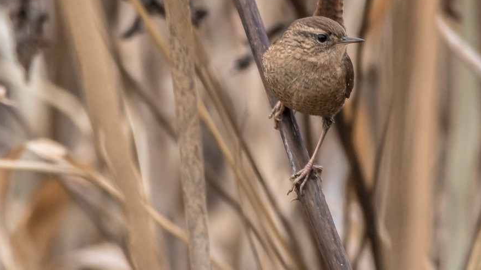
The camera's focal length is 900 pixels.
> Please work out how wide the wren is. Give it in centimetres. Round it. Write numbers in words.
five centimetres
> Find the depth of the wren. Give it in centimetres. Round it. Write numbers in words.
forty-six centimetres
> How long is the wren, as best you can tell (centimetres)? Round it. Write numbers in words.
nine centimetres
